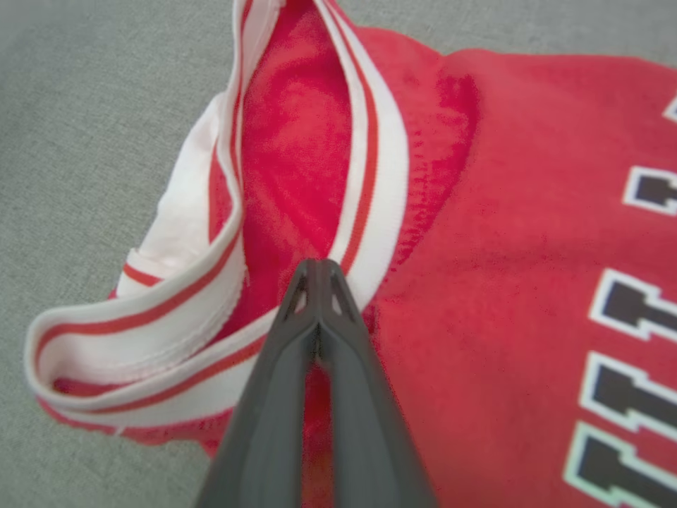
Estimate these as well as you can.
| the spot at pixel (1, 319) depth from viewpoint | 136 mm |
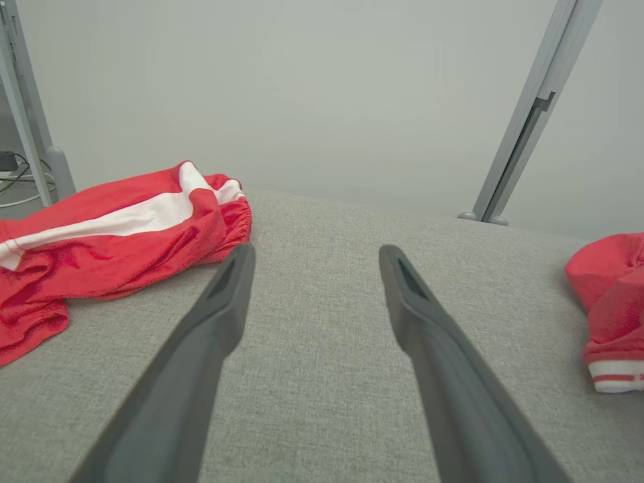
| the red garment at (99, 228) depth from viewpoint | 266 mm |
